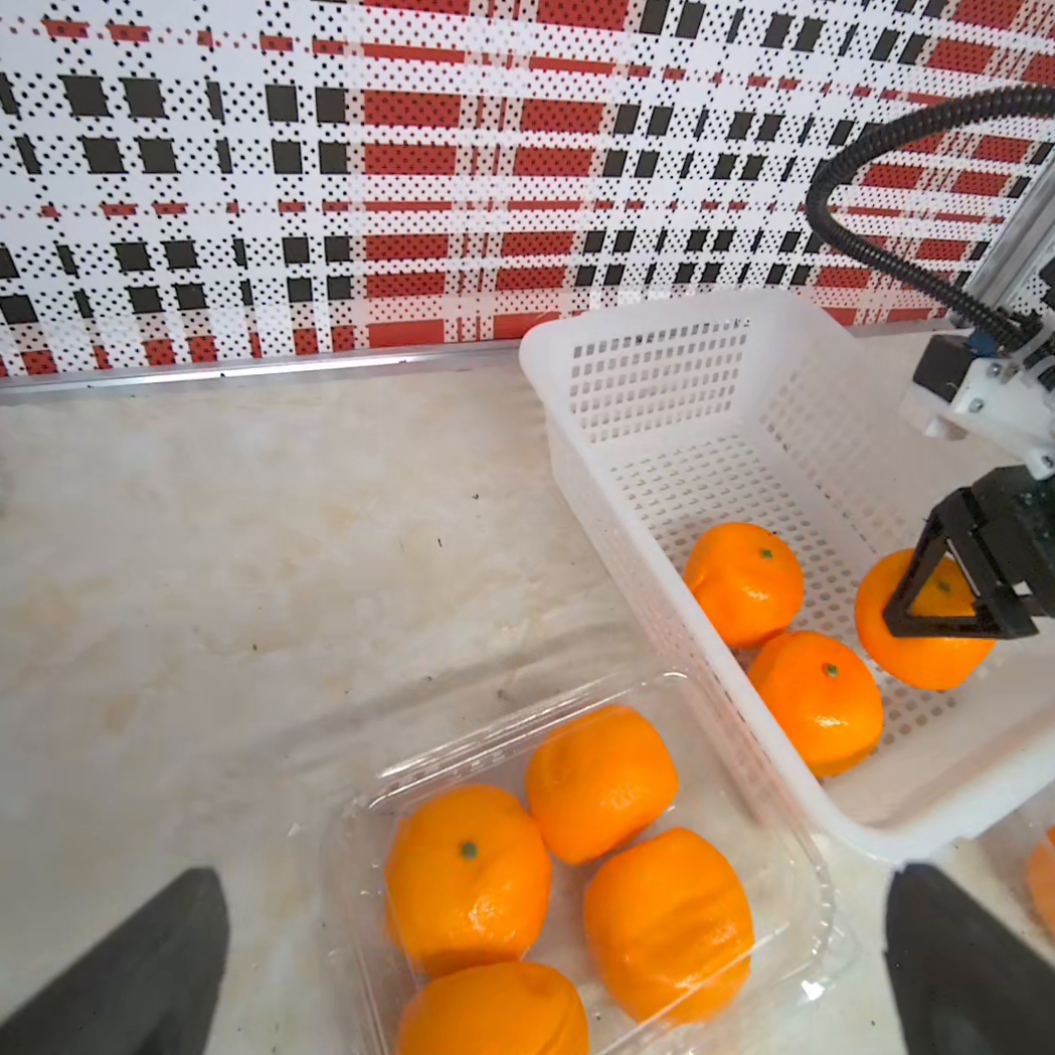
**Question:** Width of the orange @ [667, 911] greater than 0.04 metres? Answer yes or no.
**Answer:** Yes

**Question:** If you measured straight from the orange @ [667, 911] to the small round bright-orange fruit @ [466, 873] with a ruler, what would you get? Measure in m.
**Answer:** 0.088 metres

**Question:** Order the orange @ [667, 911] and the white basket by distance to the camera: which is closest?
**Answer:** The orange

